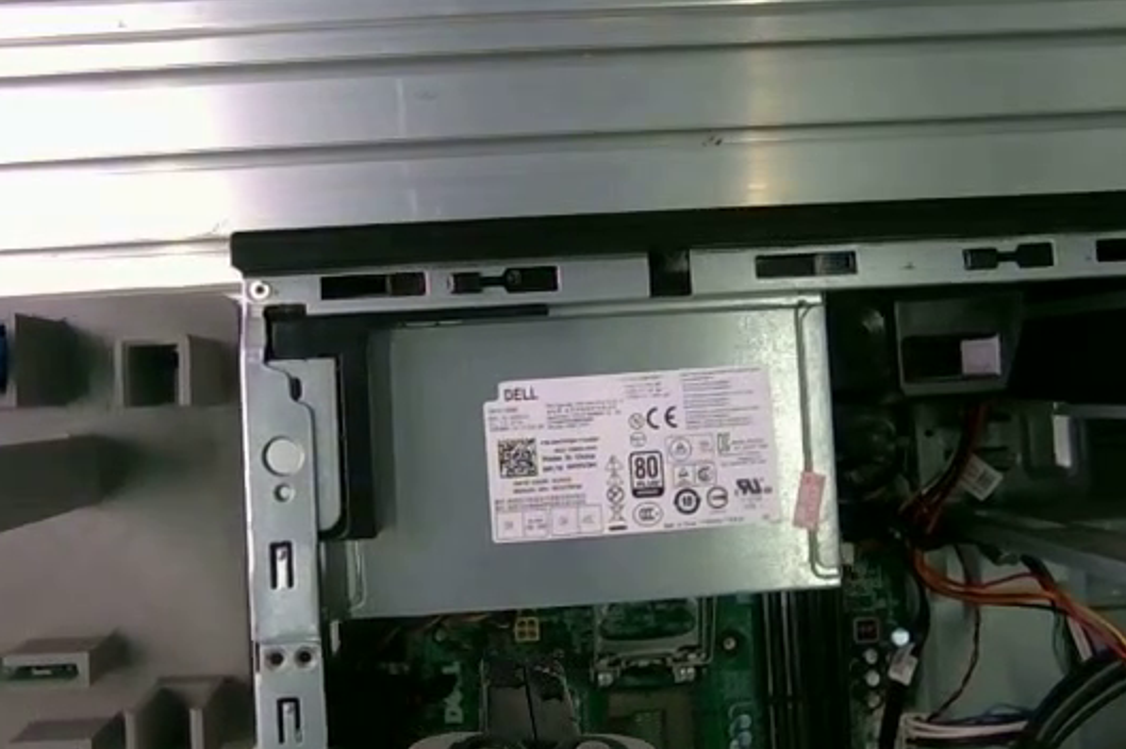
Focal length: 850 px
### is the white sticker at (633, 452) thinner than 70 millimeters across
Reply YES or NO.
YES.

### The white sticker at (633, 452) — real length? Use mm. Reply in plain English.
Based on the photo, the length of the white sticker at (633, 452) is estimated at 76 millimeters.

